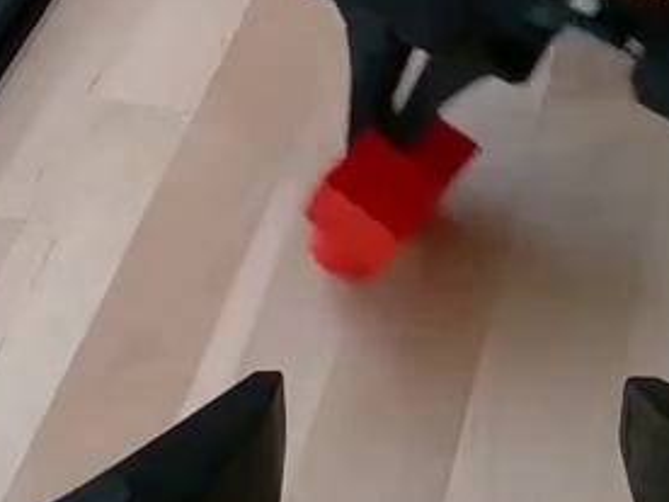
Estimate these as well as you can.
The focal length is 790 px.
[request] Is the breadth of the small red block smaller than 1 centimetre?
[reply] no
[request] Compute the depth of the small red block in camera coordinates. Answer in centimeters. Write numbers in words.
[reply] twenty-four centimetres
[request] how long is the small red block actually, not in the image
Answer in centimeters. Write numbers in words.
[reply] seven centimetres
